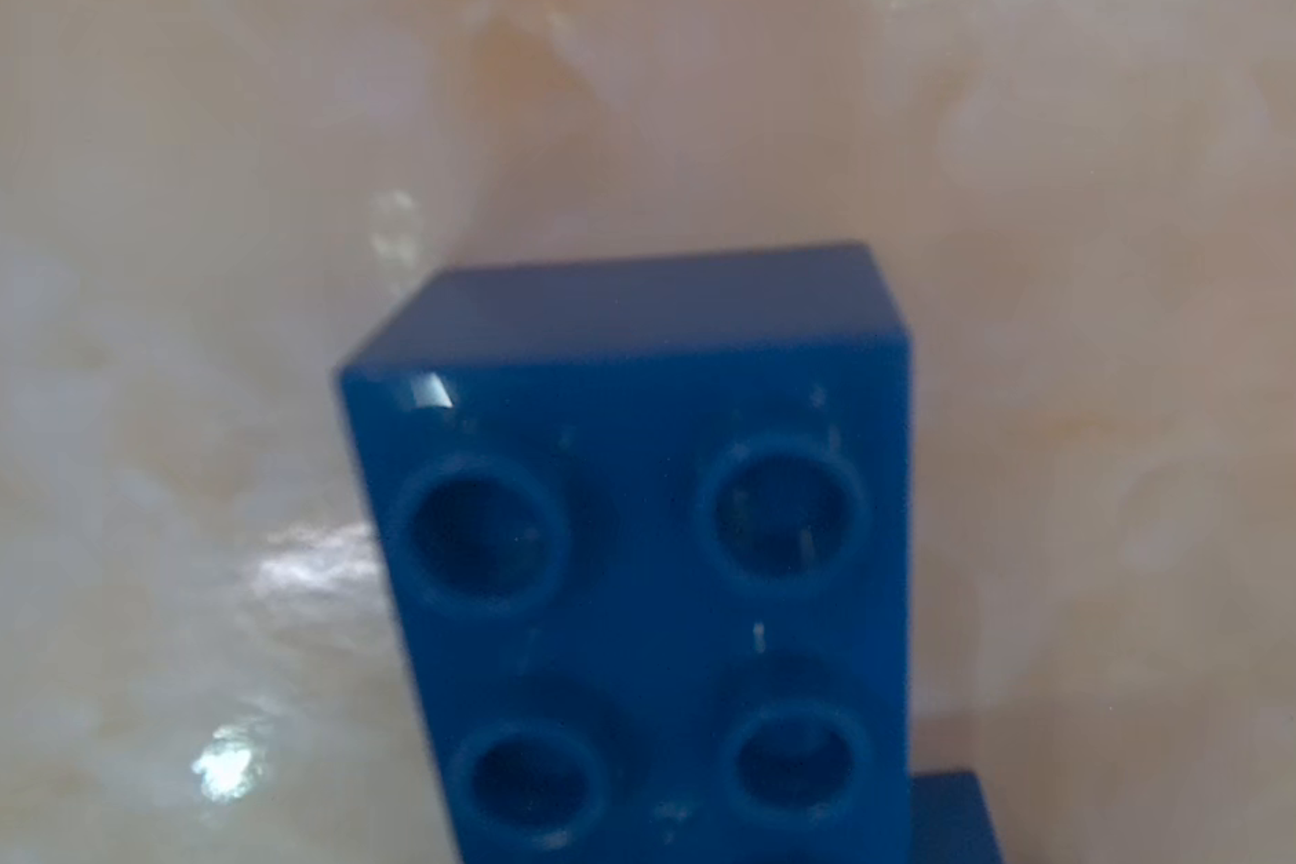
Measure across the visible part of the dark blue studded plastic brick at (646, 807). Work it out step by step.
Actual span: about 3.1 cm
Edges: (455, 844), (910, 756)
Span in pixels = sqrt((910 - 455)^2 + (844 - 756)^2) = 463 px
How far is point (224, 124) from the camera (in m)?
0.064
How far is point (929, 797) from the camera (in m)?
0.086
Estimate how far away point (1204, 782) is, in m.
0.091
